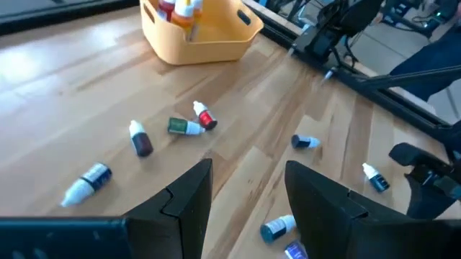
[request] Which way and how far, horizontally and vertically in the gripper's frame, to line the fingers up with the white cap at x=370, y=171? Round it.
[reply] 22 centimetres right, 14 centimetres down.
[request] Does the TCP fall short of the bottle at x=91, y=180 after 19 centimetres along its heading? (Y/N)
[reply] N.
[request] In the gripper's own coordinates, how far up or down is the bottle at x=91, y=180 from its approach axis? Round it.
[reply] 6 centimetres down.
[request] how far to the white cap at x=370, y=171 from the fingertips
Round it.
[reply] 35 centimetres.
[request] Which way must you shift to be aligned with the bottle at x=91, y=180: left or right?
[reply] Left.
